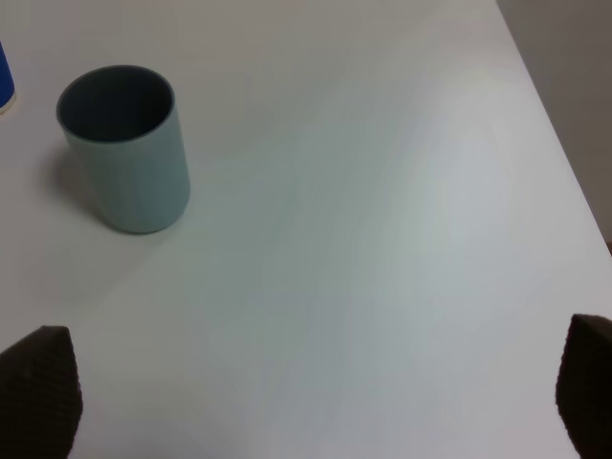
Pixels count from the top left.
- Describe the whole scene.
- A grayish-teal cup stands on a smooth, pale table, with part of a blue and white object cut off at the left edge. Most of the table is empty, and dark gripper fingers show at the lower left and lower right.
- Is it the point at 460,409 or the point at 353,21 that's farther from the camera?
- The point at 353,21.
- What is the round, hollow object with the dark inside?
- It looks like a plain cup with no handle.
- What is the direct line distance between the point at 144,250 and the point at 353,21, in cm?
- 32 cm.
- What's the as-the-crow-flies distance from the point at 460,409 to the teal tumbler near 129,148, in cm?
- 23 cm.
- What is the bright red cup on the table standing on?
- The cup is a muted grayish teal, not bright red, and it stands on a pale, smooth tabletop.
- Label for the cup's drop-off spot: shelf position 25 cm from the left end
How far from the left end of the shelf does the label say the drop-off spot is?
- The label says 25 cm from the left end.
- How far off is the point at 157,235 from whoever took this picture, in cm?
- 40 cm.
